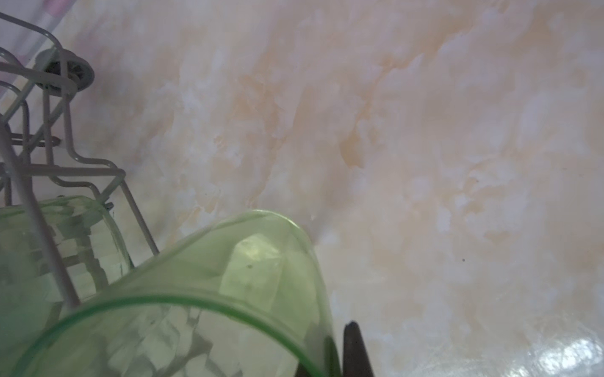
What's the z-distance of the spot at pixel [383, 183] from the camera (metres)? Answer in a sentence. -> I'd say 0.167 m.
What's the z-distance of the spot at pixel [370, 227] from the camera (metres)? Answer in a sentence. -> I'd say 0.172 m.
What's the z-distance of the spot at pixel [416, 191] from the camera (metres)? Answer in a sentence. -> I'd say 0.160 m.
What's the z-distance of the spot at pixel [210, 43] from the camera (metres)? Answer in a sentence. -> I'd say 0.213 m.
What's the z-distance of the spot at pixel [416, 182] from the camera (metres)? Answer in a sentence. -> I'd say 0.160 m.
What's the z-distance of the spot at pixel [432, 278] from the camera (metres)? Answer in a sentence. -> I'd say 0.159 m.
